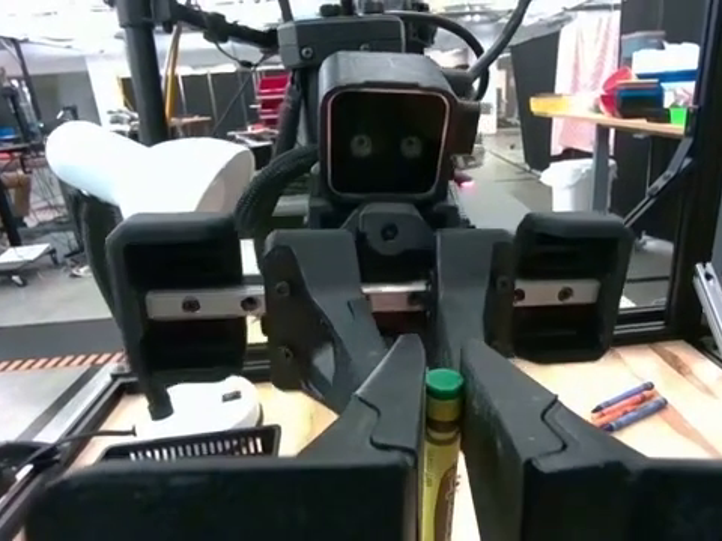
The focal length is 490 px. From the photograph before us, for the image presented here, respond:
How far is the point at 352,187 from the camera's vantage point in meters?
0.191

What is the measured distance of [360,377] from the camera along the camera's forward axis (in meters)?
0.128

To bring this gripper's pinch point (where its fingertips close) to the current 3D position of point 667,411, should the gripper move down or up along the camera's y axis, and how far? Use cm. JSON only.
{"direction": "down", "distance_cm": 12.7}

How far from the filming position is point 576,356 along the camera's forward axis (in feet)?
0.632

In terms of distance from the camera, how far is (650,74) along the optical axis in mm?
2108

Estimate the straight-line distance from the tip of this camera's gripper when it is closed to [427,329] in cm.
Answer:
7.0

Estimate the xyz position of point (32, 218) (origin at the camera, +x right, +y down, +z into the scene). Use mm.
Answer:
(-2876, -455, 4481)

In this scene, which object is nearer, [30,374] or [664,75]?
[664,75]

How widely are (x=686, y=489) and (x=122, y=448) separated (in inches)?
19.35

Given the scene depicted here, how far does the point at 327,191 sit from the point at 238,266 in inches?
1.77

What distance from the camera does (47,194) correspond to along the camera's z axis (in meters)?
4.560

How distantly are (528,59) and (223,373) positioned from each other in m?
4.529

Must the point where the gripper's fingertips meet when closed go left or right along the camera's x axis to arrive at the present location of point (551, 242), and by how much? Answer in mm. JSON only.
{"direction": "right", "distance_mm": 53}

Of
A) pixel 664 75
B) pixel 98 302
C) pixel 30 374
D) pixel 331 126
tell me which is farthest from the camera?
pixel 98 302

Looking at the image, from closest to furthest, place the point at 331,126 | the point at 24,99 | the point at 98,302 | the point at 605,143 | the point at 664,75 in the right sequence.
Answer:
the point at 331,126, the point at 664,75, the point at 605,143, the point at 98,302, the point at 24,99

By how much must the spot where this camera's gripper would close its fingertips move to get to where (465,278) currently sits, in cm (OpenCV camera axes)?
(1.6, -1.7, 4.9)

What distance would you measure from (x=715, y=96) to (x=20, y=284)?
14.125ft

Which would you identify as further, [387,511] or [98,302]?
[98,302]

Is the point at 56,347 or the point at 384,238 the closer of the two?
the point at 384,238

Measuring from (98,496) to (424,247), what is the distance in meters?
0.158

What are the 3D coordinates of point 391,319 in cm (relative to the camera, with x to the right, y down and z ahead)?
(1.2, 1.8, 18.2)

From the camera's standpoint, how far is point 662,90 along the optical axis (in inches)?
78.82

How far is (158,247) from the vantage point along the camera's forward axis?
0.542 ft

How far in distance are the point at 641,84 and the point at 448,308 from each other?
2.391 m

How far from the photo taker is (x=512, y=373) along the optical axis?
0.084 m

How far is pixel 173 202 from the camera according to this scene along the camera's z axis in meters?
0.382

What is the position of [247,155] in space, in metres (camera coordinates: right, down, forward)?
(-0.097, -0.099, 0.430)
